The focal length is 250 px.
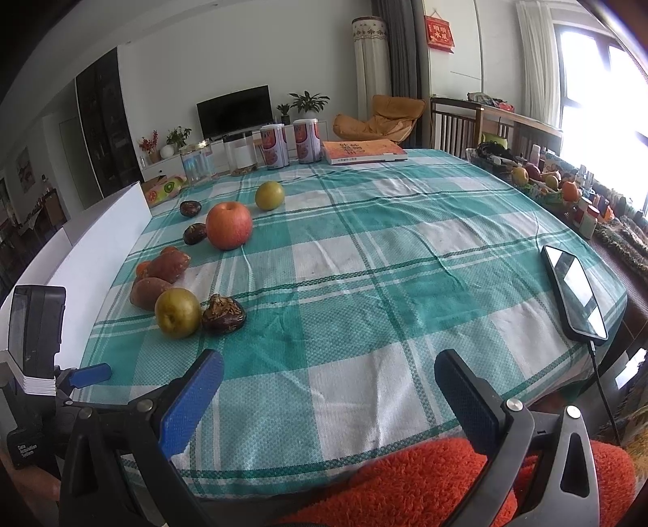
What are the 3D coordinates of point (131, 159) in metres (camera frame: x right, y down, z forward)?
(-2.434, -1.484, 2.108)

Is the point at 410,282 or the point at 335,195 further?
the point at 335,195

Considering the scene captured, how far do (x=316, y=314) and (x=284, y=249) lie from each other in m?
0.119

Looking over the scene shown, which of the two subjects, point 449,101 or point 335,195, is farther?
point 449,101

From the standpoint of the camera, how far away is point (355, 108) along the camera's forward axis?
2.465 m

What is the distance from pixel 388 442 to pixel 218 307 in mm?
177

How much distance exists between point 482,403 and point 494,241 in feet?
0.996

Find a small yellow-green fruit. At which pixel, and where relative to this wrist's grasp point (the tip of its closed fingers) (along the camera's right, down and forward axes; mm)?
(269,196), offset (-95, -171, 251)

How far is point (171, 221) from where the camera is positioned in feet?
1.440

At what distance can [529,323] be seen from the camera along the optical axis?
0.604ft

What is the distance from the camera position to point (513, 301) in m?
0.208

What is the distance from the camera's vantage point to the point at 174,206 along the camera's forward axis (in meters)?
0.505

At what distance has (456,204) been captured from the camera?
37.4 centimetres

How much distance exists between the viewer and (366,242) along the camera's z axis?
308 mm

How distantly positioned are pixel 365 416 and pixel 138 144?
3.473m

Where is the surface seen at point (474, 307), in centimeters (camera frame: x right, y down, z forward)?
(14.2, 2.8, 21.0)

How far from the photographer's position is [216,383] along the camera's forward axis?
0.100 m

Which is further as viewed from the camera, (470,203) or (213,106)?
(213,106)

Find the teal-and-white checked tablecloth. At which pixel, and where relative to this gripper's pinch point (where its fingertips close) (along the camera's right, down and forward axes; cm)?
(364, 283), offset (3.7, -3.2, 12.2)
